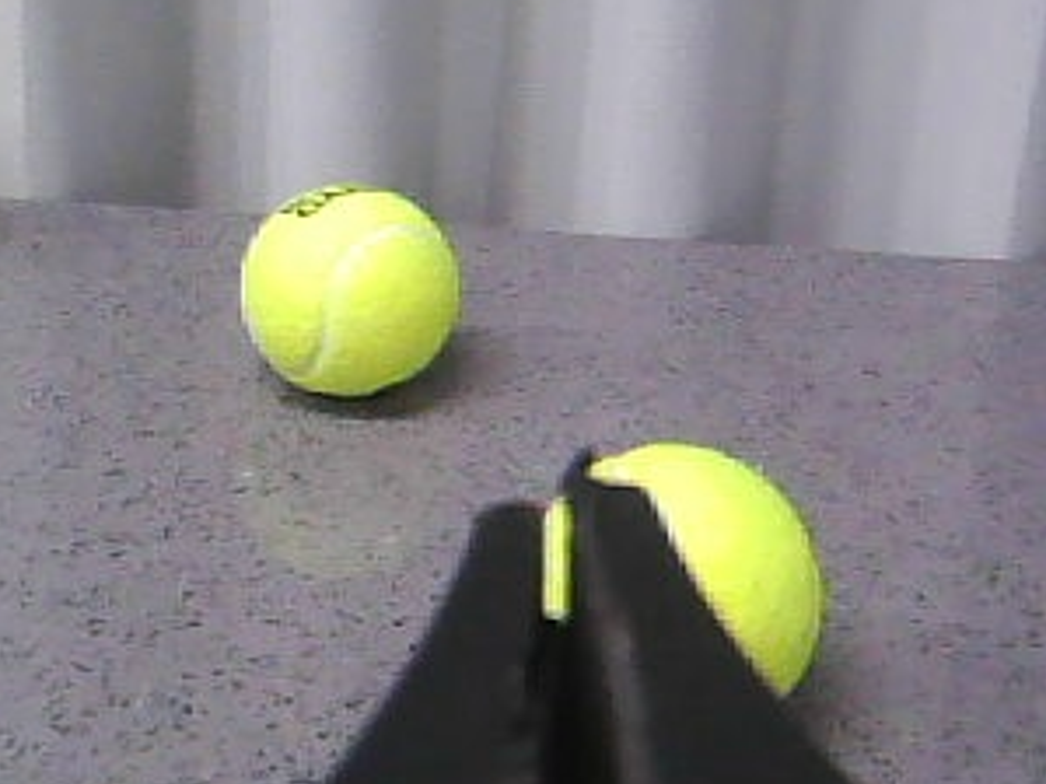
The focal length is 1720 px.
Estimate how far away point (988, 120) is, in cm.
68.4
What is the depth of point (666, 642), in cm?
9.1
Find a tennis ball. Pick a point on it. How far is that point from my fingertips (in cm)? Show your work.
Where the fingertips would meet: at (578, 621), depth ≈ 11.7 cm
Tennis ball: at (348, 274), depth ≈ 51.5 cm
Ahead = object depth - fingertip depth = 51.5 - 11.7 = 39.8 cm
Right of the fingertips ≈ -5.9 cm
Down from the fingertips ≈ 0.6 cm
Total distance = √(ahead² + right² + down²) = √(39.8² + (-5.9)² + 0.6²) = 40.2 cm
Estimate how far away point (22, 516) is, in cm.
47.0
